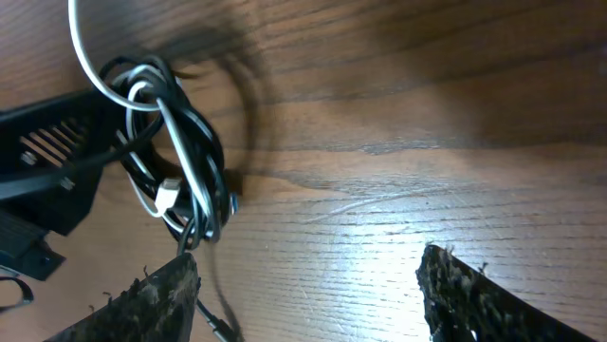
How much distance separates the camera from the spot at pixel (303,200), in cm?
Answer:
Approximately 16.5 cm.
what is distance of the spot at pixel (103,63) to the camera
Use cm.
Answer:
Roughly 20.9 cm.
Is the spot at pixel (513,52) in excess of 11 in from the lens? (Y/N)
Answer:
N
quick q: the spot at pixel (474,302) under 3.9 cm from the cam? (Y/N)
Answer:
N
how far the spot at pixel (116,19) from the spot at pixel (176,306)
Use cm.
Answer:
19.1 cm or so.
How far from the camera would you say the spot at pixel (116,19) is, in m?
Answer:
Its depth is about 0.195 m.
